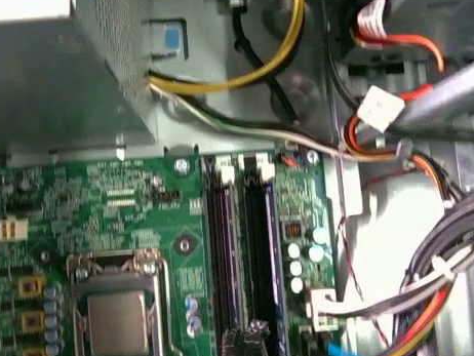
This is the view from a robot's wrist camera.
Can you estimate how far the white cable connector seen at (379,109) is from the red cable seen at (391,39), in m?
Measured in 3D, the distance from the red cable seen at (391,39) to the white cable connector seen at (379,109) is 0.035 metres.
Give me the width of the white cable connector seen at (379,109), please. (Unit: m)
Width-wise, the white cable connector seen at (379,109) comes in at 0.014 metres.
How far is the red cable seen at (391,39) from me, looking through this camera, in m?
The camera is separated from the red cable seen at (391,39) by 0.169 metres.
